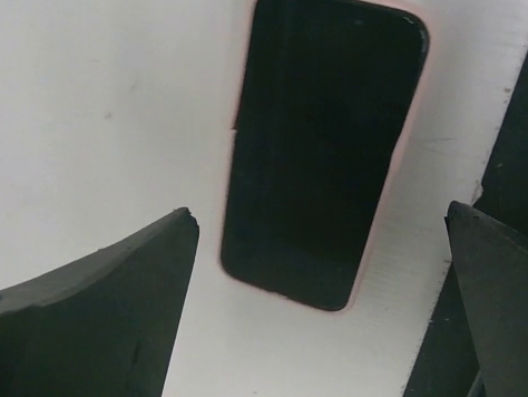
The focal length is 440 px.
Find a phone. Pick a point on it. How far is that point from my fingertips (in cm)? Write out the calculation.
Where the fingertips would meet: pixel (321, 214), depth ≈ 14.9 cm
Phone: pixel (335, 63), depth ≈ 17.4 cm
Ahead = object depth - fingertip depth = 17.4 - 14.9 = 2.5 cm
Right of the fingertips ≈ 0.6 cm
Down from the fingertips ≈ -5.8 cm
Distance = √(ahead² + right² + down²) = √(2.5² + 0.6² + (-5.8)²) = 6.3 cm
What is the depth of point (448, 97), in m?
0.171
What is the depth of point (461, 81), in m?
0.168
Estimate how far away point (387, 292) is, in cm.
21.2
